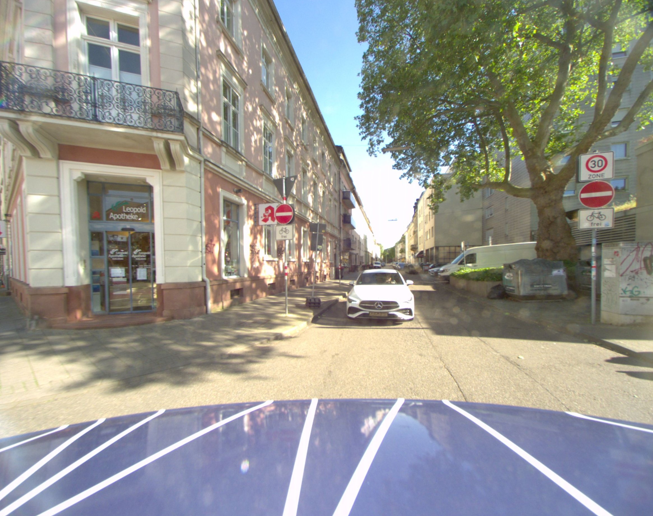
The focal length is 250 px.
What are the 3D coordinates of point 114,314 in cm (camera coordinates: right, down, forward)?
(-651, 173, 741)

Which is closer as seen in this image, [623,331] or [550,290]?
[623,331]

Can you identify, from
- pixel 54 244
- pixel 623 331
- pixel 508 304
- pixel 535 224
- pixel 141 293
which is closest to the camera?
pixel 54 244

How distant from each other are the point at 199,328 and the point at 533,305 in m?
11.6

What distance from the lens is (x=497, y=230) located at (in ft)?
103

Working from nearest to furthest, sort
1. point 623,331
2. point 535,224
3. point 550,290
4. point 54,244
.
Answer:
point 54,244 < point 623,331 < point 550,290 < point 535,224

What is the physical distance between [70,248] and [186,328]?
121 inches

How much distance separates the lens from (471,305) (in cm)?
1171

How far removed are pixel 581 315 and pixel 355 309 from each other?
7.66m

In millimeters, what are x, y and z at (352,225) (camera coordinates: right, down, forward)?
(2902, -3631, 29773)

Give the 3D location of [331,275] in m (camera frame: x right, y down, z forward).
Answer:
(0.33, 1.53, 22.17)

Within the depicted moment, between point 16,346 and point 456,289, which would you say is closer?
point 16,346

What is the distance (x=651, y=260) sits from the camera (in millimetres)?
5601

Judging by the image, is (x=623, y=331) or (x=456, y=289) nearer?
(x=623, y=331)

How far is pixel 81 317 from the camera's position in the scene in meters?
5.78

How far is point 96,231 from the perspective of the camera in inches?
243

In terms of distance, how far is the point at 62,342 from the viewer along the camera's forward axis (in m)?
4.86

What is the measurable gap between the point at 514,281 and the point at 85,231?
46.5 feet

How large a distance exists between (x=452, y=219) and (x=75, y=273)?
129 ft

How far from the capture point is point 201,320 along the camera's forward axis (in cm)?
660

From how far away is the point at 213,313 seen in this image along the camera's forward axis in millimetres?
7137

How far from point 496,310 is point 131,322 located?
478 inches

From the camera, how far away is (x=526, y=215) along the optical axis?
25128 millimetres
